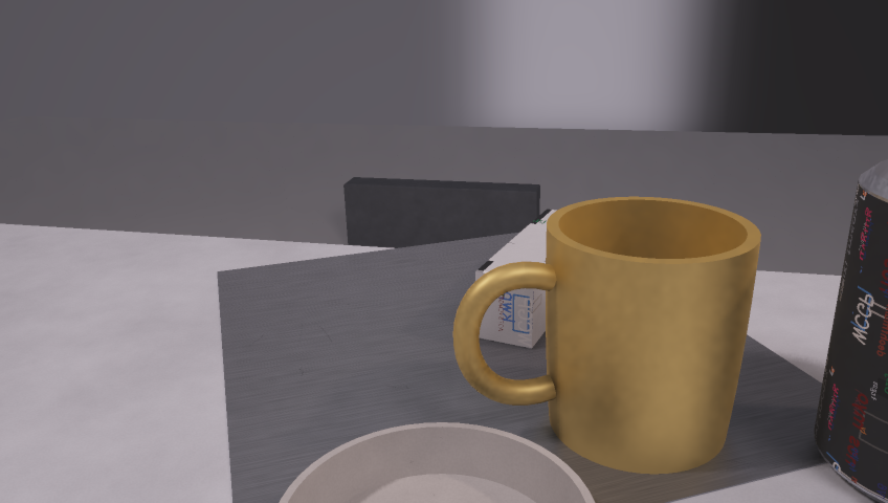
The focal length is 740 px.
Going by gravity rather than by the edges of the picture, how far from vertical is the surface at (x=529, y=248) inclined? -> Approximately 90 deg.
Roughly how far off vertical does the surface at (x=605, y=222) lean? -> Approximately 0 deg.
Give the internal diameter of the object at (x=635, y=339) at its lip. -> Approximately 6.8 centimeters.
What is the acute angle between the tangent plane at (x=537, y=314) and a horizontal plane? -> Approximately 90 deg.
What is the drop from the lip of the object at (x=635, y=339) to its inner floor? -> Approximately 8.2 centimeters.
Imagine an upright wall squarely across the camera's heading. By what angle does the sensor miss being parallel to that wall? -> Approximately 21 deg.
